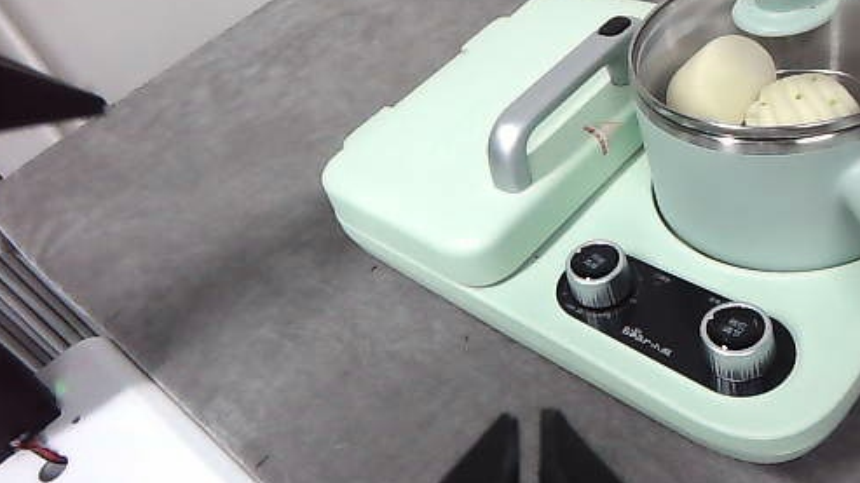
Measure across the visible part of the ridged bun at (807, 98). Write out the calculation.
Real span ≈ 4.9 cm
Edge pixels: (749, 106), (848, 94)
Apparent span = sqrt((848 - 749)^2 + (106 - 94)^2) = 100 px
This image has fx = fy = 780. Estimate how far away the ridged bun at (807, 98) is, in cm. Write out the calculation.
Depth = focal length * real span / apparent span = 780 * 4.9 / 100 = 38.2 cm
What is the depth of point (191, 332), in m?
0.573
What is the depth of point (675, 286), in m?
0.414
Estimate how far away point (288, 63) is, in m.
0.830
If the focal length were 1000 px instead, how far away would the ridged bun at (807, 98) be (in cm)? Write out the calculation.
Depth = focal length * real span / apparent span = 1000 * 4.9 / 100 = 49.0 cm
